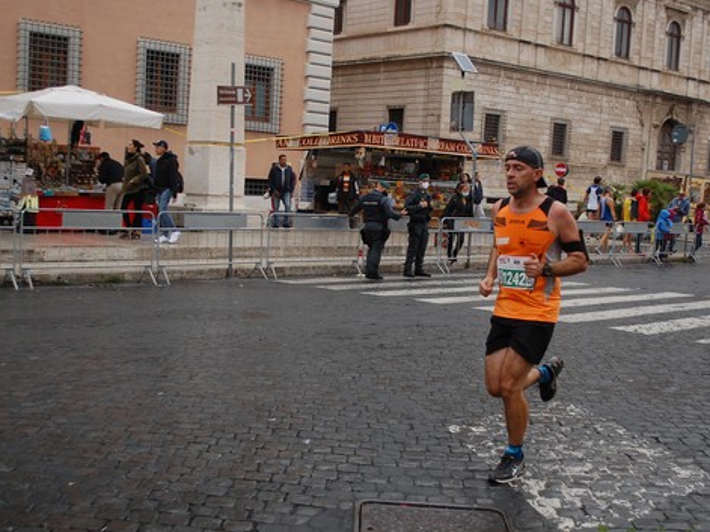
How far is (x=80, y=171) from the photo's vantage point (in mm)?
19067

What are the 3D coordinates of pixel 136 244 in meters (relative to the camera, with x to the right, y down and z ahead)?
(-3.32, -0.32, 14.60)

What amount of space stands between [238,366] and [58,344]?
6.30ft

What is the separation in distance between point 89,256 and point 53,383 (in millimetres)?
7166

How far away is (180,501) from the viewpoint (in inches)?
192

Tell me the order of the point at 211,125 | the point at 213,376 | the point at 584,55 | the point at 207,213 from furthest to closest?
1. the point at 584,55
2. the point at 211,125
3. the point at 207,213
4. the point at 213,376

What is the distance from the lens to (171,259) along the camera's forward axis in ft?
49.9

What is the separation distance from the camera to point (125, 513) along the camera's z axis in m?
4.70

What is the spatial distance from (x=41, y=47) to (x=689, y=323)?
18.5 metres

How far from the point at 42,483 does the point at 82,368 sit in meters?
2.95

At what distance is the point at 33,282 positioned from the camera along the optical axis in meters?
13.7

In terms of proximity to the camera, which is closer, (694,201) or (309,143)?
(309,143)

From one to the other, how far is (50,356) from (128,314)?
2815 millimetres

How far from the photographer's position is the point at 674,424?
6.87 metres

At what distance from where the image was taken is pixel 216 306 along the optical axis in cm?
1216

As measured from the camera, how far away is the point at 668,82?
4669 cm

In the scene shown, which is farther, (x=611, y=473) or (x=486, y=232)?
(x=486, y=232)

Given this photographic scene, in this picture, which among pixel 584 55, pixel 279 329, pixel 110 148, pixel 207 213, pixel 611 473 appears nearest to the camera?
pixel 611 473

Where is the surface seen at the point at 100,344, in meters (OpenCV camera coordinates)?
(-2.41, 0.74, 9.09)

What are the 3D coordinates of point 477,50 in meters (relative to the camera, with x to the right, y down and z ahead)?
(4.81, -8.49, 37.67)

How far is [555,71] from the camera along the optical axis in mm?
40796

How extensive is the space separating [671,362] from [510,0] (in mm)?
32214
